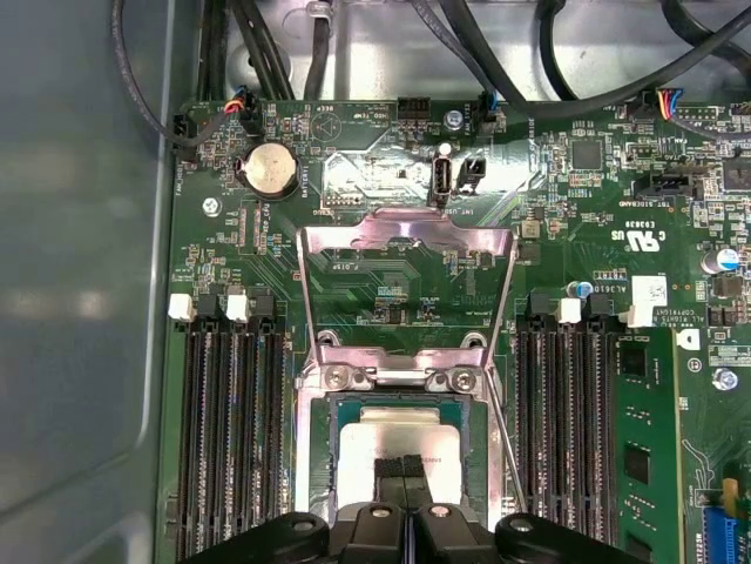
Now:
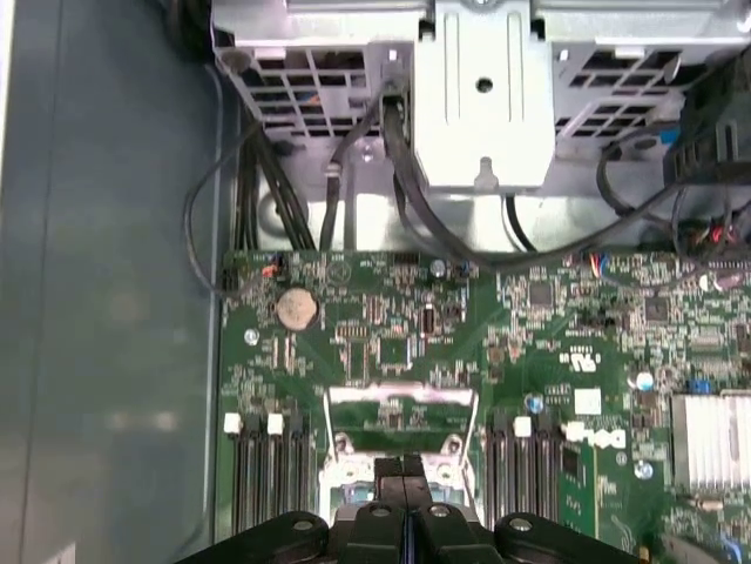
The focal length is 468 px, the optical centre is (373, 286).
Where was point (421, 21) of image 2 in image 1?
out of view
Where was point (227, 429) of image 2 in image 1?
[174, 315]
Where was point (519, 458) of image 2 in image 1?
[560, 363]
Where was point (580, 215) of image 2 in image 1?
[633, 66]
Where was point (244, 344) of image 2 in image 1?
[203, 216]
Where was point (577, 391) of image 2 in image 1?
[636, 278]
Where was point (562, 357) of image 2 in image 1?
[615, 234]
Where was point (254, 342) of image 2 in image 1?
[215, 214]
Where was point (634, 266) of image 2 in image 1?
[708, 119]
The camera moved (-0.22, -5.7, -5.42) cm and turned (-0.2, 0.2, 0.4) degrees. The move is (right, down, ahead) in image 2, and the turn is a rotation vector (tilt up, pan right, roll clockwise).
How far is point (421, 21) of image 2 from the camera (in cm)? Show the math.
Match in image 1: out of view, so can't triangulate
Depth ≈ 16.8 cm
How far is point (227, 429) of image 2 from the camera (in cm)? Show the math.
Match in image 1: (174, 315)
Lens distortion: small
Corrected for the turn = (174, 315) rotated by (0.2, -0.2, -0.4) degrees = (172, 315)
Disparity in y = 315 - 429 = -114 px
Pixels from centre = 315 - 286 = 29 px
Depth = (focal length × move down - pixels from centre × move ahead) / disparity = (468 × (-5.7) - 29 × (-5.42)) / (-114) = (-2667.6 - (-157.18)) / (-114) = -2510.42 / (-114) = 22.0 cm
